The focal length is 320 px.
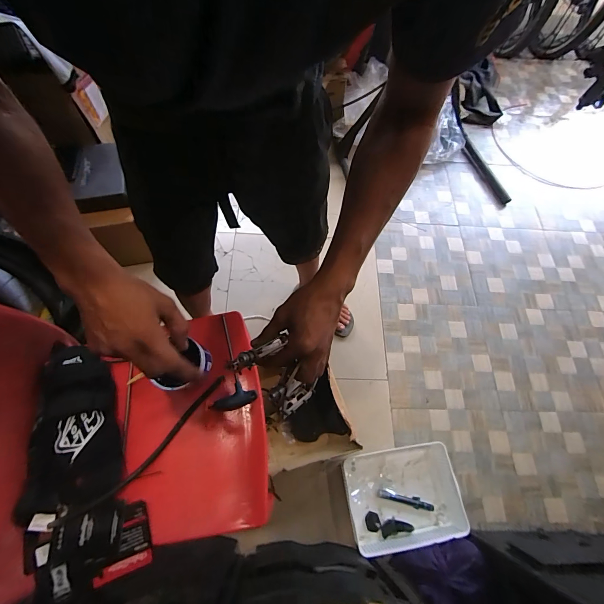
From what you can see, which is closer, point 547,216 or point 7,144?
point 7,144

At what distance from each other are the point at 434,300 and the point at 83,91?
1441 millimetres

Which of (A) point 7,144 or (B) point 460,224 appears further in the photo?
(B) point 460,224

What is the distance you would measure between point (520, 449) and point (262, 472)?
3.187ft

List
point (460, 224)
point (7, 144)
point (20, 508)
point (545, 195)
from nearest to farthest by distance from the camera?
point (7, 144)
point (20, 508)
point (460, 224)
point (545, 195)

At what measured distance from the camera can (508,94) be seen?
192.0cm

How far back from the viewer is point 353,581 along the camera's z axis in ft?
2.28

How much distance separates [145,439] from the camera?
631 millimetres

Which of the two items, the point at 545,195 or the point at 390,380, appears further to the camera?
the point at 545,195

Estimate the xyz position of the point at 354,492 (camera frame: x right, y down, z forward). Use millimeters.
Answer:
(163, 587, 972)

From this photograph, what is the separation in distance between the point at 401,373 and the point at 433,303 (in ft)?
1.13

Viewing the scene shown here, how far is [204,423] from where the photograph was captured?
635 millimetres

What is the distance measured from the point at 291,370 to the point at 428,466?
2.807ft

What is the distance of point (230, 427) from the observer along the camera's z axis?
0.66 meters

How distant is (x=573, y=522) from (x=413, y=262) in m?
1.01

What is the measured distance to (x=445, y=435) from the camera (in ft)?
3.54

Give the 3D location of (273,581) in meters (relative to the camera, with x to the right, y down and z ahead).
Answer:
(-0.065, 0.629, 0.708)

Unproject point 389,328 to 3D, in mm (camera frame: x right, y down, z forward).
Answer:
(341, 103, 1225)

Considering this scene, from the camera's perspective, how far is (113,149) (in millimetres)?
1164

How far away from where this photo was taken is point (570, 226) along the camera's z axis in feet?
5.03

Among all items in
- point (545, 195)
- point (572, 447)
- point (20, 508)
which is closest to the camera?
point (20, 508)

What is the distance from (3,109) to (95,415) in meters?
0.49

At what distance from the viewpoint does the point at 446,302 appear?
4.257 ft
